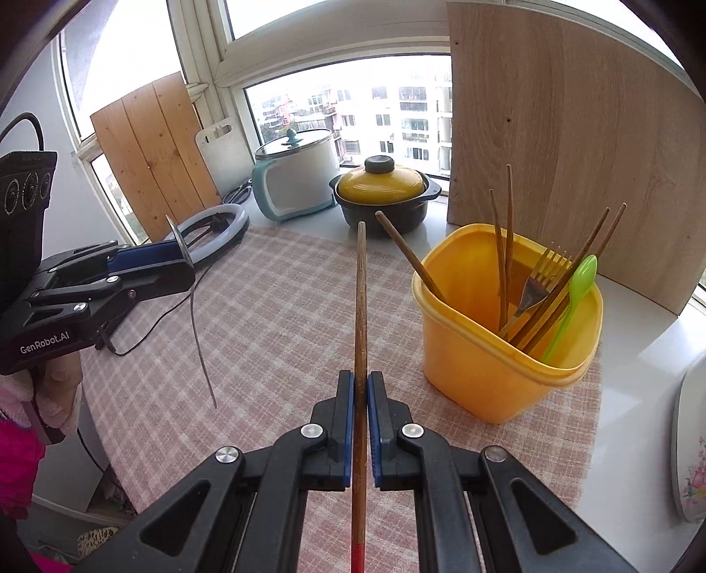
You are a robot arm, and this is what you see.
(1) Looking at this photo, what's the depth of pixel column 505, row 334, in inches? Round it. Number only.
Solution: 9
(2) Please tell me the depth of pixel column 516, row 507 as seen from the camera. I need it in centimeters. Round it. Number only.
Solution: 4
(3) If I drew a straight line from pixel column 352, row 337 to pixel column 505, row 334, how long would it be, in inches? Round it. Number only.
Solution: 7
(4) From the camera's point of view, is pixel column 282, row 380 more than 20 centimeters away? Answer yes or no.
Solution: Yes
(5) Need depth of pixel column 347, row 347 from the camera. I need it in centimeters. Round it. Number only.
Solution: 32
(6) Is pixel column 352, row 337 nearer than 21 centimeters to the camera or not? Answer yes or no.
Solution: No
